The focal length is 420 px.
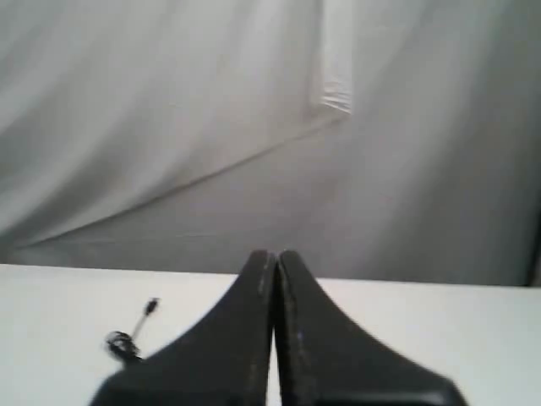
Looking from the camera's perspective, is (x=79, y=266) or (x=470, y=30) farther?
(x=79, y=266)

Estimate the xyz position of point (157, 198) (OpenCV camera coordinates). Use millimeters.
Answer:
(-274, 29, 1019)

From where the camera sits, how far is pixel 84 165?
985 mm

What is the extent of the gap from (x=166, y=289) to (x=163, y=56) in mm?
503

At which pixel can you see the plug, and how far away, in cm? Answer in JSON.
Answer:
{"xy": [150, 307], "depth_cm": 59.9}

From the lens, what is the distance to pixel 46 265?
3.624ft

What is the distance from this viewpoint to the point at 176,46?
2.881ft

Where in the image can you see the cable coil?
(121, 343)

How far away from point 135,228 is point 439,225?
74.4 centimetres

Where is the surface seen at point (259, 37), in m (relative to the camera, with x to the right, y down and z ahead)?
(-0.020, -0.307, 0.862)

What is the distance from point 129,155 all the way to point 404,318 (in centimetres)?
70.3

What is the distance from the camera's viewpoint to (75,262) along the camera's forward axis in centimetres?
109.4

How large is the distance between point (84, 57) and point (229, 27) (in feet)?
1.049

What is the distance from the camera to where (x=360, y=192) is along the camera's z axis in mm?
981

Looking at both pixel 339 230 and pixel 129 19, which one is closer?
pixel 129 19

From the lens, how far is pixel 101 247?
1.076 m

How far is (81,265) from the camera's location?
1.097 metres

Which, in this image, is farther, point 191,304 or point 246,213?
point 246,213

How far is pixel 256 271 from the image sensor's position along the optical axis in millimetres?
100
